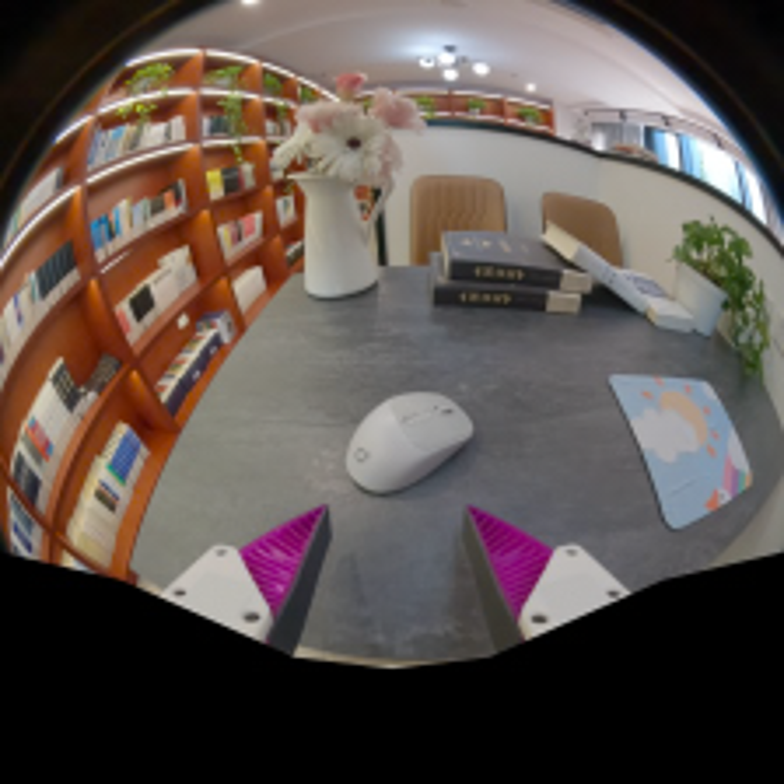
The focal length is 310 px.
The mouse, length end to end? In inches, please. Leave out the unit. 3.8
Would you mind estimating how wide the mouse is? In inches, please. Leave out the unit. 2.5
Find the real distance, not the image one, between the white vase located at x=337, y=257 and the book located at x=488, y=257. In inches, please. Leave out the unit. 9.0
